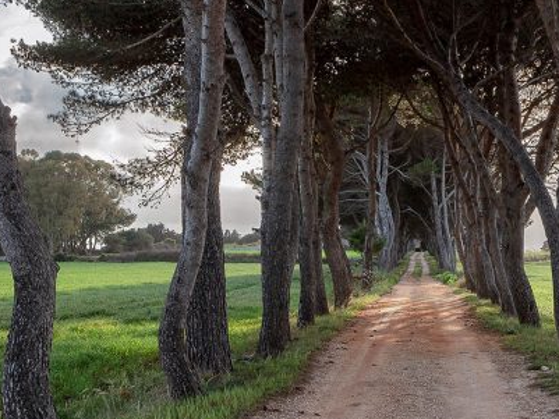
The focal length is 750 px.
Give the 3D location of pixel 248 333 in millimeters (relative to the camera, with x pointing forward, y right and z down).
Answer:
(18013, -595, 2803)

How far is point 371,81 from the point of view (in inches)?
763

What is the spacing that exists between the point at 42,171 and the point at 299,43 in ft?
203

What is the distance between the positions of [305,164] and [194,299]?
6909 mm

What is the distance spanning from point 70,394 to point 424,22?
9335 mm

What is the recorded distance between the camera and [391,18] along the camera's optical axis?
16008mm

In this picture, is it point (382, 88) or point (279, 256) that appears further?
point (382, 88)

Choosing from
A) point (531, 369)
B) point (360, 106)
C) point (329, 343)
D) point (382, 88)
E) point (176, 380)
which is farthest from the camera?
point (360, 106)

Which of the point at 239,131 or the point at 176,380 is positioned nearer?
the point at 176,380

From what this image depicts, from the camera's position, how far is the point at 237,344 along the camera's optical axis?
15.8m

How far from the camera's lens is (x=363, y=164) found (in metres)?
36.5

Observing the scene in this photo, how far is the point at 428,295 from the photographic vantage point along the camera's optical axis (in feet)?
101

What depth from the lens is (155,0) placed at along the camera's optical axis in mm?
15411

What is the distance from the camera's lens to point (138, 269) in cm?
7232

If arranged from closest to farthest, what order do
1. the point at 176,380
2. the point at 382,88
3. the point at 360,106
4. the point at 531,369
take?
1. the point at 176,380
2. the point at 531,369
3. the point at 382,88
4. the point at 360,106

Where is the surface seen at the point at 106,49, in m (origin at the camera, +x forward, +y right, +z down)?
(16.95, -3.62, -3.50)

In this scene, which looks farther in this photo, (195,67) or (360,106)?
(360,106)

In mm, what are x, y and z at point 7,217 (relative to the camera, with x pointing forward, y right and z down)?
(6765, -2165, 38)

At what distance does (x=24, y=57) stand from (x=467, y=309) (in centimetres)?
1394

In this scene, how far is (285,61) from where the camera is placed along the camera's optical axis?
1308 centimetres

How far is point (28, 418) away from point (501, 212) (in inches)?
526

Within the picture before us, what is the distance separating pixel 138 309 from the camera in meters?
26.4

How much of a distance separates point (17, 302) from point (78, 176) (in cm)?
6865
